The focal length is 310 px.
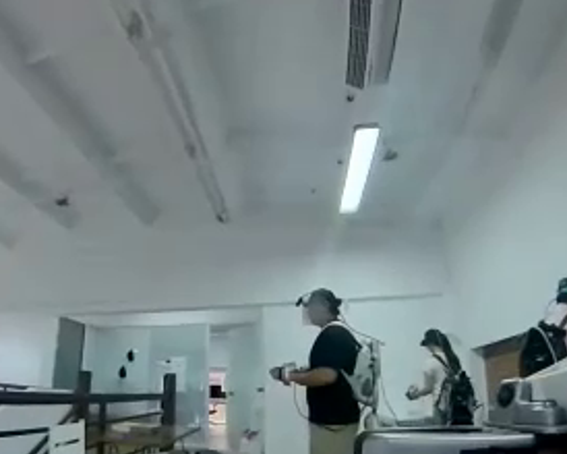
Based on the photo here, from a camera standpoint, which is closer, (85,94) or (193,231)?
(85,94)

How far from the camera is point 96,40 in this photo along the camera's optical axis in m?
2.181

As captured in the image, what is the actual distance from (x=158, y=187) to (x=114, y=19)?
246.5 centimetres

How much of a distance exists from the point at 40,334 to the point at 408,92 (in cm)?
588.0

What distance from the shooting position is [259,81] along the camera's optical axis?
9.063 ft

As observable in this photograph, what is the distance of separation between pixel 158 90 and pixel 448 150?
294.6 cm

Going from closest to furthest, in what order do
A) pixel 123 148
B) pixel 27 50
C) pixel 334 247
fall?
pixel 27 50 → pixel 123 148 → pixel 334 247

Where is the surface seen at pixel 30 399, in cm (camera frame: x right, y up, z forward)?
(-141.8, -95.6, 120.6)

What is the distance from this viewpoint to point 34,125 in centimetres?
274.1

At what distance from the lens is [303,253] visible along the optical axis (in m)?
4.378

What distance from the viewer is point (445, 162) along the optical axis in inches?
143.28

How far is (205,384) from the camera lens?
5.053 meters

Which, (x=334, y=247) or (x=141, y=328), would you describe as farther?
(x=141, y=328)

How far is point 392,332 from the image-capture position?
152.91 inches

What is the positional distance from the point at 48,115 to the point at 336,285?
3843 mm

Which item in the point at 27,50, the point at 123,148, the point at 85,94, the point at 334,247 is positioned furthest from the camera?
the point at 334,247

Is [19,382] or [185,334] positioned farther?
[185,334]

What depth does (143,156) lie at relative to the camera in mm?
3521

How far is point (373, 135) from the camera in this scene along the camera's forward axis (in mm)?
2543

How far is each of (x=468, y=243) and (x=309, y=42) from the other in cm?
289.4

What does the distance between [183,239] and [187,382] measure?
2.731m

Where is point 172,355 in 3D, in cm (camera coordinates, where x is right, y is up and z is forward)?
(-201.1, -240.0, 525.8)

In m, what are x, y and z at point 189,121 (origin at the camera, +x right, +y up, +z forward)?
(-0.803, 0.982, 2.765)
